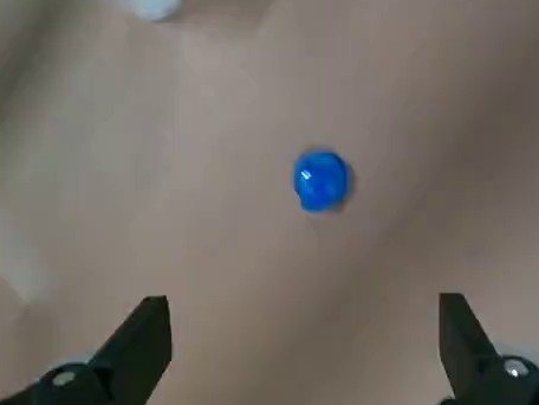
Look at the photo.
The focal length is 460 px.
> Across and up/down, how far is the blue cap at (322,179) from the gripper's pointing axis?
0.005 m to the left / 0.032 m down
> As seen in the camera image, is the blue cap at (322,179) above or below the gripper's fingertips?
above
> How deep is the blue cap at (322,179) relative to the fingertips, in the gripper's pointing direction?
0.339 m
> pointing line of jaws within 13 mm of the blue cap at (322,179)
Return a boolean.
false
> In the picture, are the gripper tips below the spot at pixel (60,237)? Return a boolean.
true
